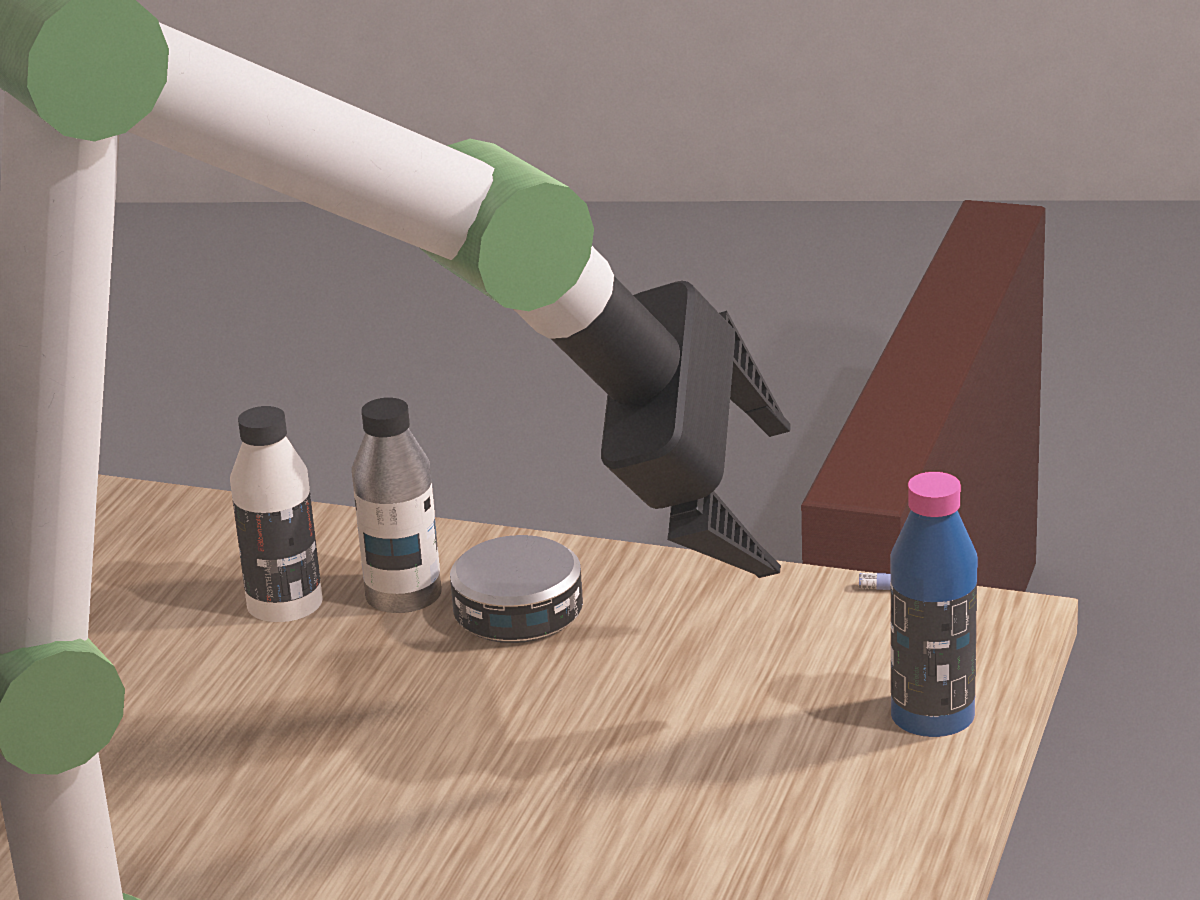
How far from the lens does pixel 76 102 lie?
1.248 meters

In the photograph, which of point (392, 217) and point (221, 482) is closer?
point (392, 217)

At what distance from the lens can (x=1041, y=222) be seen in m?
3.336

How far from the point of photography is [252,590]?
1.809m

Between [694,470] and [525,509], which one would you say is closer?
[694,470]

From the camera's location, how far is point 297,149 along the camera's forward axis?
1.329m

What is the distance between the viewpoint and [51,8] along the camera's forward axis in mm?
1230

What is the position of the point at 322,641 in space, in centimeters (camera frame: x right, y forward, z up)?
(-18.0, 178.9, -12.4)

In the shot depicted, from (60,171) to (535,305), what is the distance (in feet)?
0.882

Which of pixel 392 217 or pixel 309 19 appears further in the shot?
pixel 309 19

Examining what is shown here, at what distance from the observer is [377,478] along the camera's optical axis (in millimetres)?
1769

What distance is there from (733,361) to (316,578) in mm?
365

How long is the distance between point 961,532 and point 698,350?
0.657 ft

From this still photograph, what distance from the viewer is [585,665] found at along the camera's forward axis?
1.748 m

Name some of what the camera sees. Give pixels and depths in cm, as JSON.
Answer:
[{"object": "can", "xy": [516, 588], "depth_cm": 176.7}]

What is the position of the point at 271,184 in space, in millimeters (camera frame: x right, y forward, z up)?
(-160, 1346, 129)

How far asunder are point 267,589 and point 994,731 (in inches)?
18.95

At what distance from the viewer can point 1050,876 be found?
9.939 ft
